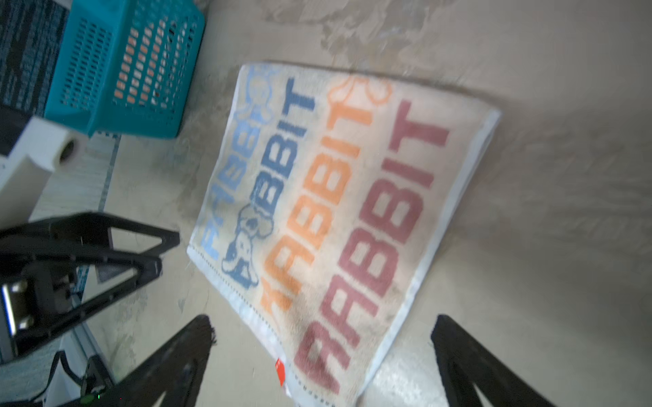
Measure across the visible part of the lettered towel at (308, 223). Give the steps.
Actual span ~ 25.7 cm
Edge pixels: (256, 335), (378, 77)
Span in pixels = sqrt((378 - 256)**2 + (335 - 77)**2) = 285 px
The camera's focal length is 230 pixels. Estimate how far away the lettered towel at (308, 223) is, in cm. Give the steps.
Depth = focal length * actual span / span in pixels = 230 * 25.7 / 285 = 20.7 cm
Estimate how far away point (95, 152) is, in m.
0.535
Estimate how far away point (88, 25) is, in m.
0.465
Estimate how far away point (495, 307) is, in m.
0.138
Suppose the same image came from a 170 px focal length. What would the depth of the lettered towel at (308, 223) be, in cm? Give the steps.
Depth = focal length * actual span / span in pixels = 170 * 25.7 / 285 = 15.3 cm
